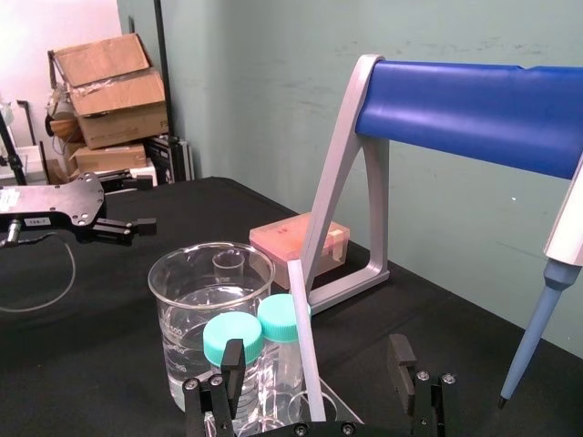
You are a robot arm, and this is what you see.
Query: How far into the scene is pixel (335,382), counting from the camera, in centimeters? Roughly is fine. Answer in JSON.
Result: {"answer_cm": 33}
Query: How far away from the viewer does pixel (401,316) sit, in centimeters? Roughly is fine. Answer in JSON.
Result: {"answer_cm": 42}
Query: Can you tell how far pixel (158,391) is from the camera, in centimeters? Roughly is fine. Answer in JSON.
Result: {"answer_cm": 31}
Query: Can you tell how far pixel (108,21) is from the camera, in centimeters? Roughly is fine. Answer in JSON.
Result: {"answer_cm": 231}
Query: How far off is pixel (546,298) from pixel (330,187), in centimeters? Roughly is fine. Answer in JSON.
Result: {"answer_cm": 20}
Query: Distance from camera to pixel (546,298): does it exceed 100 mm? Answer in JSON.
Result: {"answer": true}
